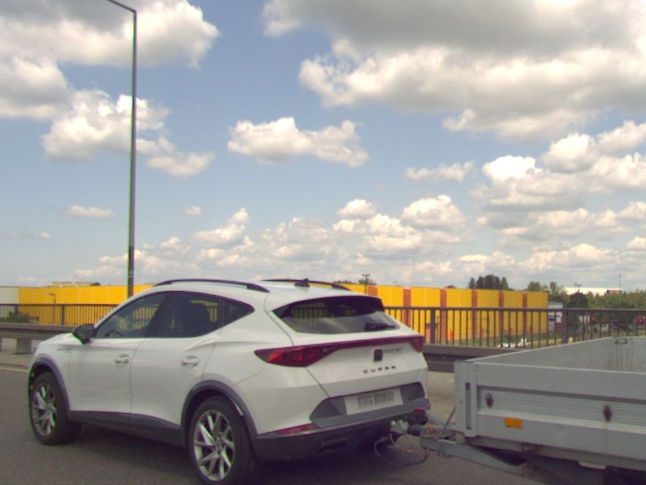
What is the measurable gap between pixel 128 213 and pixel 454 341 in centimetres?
1575

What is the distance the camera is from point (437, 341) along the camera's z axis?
4129 mm

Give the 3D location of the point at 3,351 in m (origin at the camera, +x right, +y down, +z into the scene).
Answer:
(-7.30, 2.51, 17.37)

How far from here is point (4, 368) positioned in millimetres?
14286

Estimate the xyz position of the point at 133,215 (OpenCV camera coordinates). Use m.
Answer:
(-4.76, -0.63, 18.80)

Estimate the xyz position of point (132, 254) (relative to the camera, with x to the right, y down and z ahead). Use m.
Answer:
(-4.76, 0.33, 18.68)

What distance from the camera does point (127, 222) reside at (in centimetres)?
1873

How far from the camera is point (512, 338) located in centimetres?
456

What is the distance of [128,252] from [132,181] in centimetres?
178

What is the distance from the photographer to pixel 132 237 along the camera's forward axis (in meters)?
18.7

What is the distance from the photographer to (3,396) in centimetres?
1043

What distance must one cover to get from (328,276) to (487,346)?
1.35 metres

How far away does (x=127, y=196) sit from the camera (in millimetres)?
18688

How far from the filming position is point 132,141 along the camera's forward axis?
1894cm

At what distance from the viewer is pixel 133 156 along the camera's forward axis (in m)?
18.9
